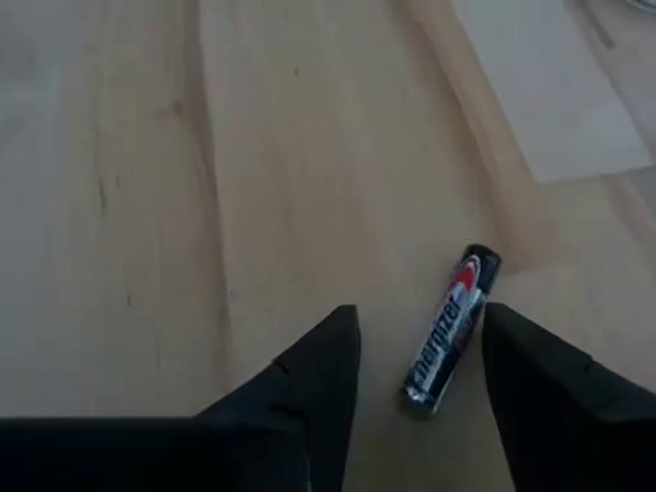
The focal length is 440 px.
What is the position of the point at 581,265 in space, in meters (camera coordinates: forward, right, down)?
(0.113, 0.068, 0.005)

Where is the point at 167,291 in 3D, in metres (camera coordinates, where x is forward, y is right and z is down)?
(0.114, -0.039, 0.011)

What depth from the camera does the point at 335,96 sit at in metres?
0.140

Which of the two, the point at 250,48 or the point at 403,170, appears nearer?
the point at 403,170

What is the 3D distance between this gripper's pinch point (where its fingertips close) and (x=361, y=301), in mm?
14

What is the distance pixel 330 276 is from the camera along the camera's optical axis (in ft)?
0.376

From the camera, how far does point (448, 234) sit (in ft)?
0.389

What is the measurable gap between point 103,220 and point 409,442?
9.6 centimetres

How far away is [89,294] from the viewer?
11.5 cm

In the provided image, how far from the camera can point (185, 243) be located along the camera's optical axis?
0.120 m

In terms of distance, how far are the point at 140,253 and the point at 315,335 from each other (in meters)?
0.057

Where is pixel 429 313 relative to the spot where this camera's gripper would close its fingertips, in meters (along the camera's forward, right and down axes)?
(0.002, 0.005, -0.002)

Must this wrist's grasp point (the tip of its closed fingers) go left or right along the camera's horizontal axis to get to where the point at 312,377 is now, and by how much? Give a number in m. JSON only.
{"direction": "left", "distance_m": 0.023}

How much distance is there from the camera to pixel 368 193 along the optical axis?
0.125 meters

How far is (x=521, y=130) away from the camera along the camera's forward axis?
0.133 metres

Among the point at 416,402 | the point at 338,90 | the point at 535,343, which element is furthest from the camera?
the point at 338,90

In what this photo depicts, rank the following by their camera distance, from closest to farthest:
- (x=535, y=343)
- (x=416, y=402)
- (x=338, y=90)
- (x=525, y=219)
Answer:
(x=535, y=343), (x=416, y=402), (x=525, y=219), (x=338, y=90)

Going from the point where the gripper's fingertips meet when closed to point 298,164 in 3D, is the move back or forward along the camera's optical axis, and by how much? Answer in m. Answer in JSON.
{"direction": "forward", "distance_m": 0.022}

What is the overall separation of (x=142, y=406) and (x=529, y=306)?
0.095m

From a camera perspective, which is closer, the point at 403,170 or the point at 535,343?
the point at 535,343

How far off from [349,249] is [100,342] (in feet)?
0.208

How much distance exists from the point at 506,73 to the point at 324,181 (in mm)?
73

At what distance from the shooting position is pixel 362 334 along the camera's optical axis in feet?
0.354

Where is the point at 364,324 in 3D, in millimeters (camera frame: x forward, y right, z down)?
(109, 9, 19)

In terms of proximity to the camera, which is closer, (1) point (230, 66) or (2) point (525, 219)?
(2) point (525, 219)

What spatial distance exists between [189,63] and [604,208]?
0.135 m

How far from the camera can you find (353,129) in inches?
5.29
